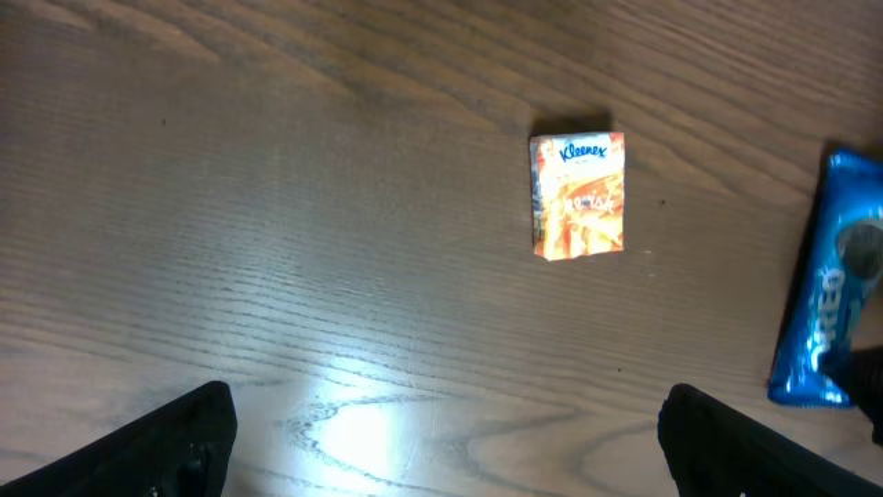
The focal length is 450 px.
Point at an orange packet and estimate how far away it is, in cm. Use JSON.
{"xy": [577, 160], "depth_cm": 26.1}
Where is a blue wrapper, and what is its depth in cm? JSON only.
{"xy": [845, 261], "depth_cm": 33.0}
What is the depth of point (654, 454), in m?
0.363
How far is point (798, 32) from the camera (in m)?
0.303
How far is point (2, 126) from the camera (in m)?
0.226
